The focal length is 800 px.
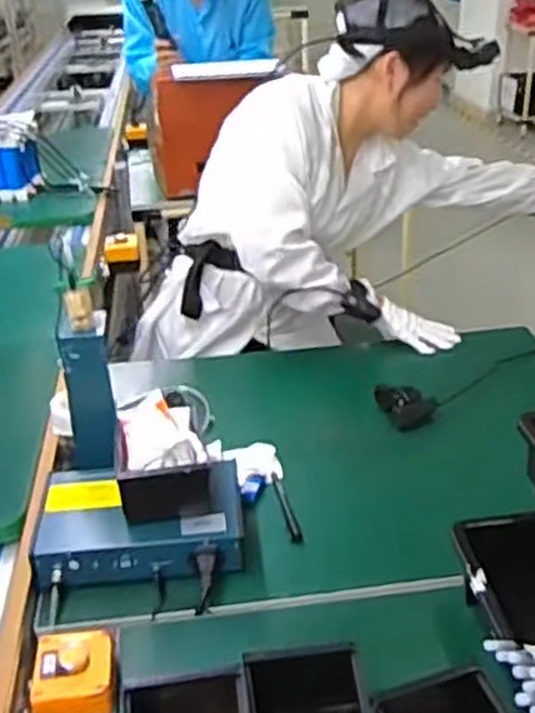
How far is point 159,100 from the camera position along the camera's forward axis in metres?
2.022

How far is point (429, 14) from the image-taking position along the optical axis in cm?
129.4

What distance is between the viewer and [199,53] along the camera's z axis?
8.067ft

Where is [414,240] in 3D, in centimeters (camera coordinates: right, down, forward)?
(40.5, -31.8, 220.3)

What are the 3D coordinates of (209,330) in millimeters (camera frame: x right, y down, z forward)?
(-99, -44, 1381)

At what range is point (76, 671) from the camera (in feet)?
2.469

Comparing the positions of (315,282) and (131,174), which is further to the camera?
(131,174)

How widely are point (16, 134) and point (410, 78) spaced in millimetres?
1042

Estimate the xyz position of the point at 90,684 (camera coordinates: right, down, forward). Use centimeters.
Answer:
(-16.3, 30.4, 74.4)

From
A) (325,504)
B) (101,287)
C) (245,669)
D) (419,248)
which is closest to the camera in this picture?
(245,669)

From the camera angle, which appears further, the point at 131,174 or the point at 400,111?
the point at 131,174

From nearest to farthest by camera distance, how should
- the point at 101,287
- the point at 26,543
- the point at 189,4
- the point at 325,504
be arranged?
the point at 26,543
the point at 325,504
the point at 101,287
the point at 189,4

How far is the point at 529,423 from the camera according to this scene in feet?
2.825

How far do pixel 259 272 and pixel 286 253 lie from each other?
0.172 ft

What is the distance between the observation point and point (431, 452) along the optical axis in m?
1.082

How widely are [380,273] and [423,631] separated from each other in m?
2.101

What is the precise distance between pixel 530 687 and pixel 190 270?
0.920 meters

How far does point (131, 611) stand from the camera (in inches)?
33.97

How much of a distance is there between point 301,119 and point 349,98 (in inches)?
5.24

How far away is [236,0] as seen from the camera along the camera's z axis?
2.424 metres

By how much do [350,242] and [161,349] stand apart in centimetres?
38.7

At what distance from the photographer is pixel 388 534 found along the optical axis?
0.964m

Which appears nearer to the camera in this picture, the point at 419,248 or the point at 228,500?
the point at 228,500
